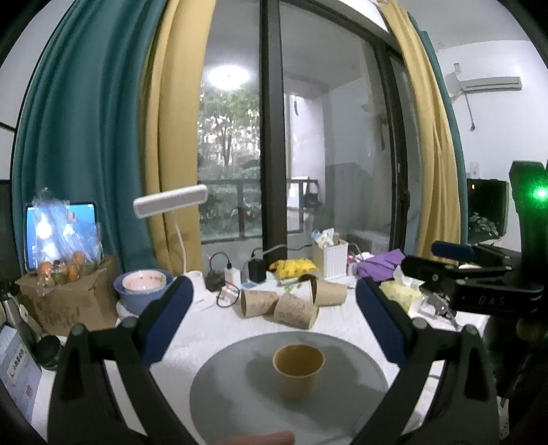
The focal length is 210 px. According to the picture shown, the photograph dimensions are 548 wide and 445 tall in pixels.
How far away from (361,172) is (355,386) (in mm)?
972

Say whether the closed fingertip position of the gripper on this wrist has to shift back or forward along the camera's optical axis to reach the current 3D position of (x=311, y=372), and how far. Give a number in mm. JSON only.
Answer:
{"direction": "forward", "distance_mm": 130}

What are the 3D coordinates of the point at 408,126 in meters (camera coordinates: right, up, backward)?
(0.940, 0.663, -1.118)

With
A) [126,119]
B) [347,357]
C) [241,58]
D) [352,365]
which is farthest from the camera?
[241,58]

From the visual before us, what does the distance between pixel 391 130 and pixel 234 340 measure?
1.333 m

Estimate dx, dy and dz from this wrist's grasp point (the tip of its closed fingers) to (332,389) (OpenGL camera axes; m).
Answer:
(0.096, -0.234, -0.117)

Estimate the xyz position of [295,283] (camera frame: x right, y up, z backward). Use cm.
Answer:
(6.1, -16.6, -54.4)

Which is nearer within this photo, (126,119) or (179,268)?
(126,119)

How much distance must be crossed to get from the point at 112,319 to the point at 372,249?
1257 mm

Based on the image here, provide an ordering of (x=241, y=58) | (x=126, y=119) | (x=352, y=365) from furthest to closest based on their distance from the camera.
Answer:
(x=241, y=58) > (x=126, y=119) > (x=352, y=365)

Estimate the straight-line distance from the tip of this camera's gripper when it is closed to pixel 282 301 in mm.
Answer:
348

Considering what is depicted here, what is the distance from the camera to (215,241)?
0.718 meters

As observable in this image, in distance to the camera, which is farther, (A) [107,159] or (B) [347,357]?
(A) [107,159]

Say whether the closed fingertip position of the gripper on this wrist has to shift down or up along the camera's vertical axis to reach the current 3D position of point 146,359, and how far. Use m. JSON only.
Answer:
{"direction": "down", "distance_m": 0.020}

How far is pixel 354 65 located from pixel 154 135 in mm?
1123

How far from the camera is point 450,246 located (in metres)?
0.175

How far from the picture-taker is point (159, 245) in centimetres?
51.3

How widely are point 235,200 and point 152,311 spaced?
0.673m

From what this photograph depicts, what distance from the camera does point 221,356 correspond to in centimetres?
33.7

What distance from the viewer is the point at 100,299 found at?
31.1 centimetres

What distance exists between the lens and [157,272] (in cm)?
50.7

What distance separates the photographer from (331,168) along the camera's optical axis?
0.881 meters

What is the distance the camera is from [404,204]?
3.544 ft

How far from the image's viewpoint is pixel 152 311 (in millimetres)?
75

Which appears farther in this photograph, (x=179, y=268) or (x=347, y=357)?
(x=179, y=268)

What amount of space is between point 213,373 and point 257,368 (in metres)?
0.080

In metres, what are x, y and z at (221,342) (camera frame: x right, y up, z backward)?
(-0.107, -0.254, -0.379)
